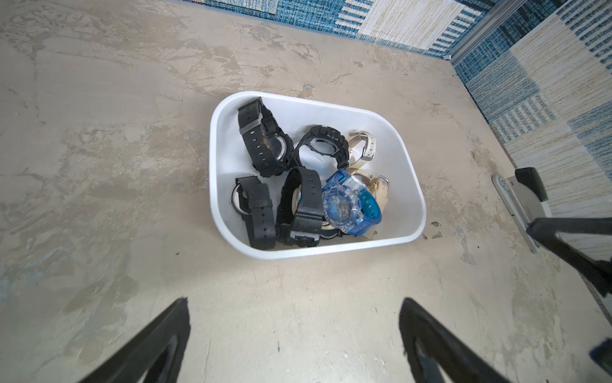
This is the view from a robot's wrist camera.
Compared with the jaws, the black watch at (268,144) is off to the left.
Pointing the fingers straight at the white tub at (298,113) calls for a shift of 0.004 metres to the right and 0.044 metres up.
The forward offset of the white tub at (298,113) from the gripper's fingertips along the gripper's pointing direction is 0.205 metres.
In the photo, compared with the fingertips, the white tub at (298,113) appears higher.
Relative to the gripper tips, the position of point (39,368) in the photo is lower.
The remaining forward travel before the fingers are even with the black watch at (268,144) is 0.133 metres.
